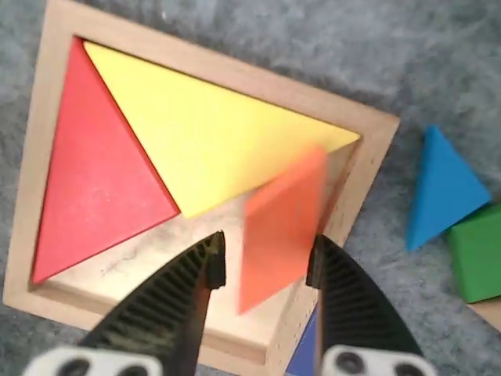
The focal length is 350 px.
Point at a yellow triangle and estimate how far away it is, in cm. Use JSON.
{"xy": [211, 142], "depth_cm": 12.6}
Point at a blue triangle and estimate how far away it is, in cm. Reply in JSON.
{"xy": [446, 183], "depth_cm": 12.7}
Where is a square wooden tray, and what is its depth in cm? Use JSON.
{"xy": [235, 83], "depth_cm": 12.0}
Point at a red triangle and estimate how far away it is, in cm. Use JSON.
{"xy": [94, 189], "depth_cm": 13.3}
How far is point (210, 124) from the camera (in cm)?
12.4
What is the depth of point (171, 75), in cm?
12.0
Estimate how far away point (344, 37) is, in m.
0.123
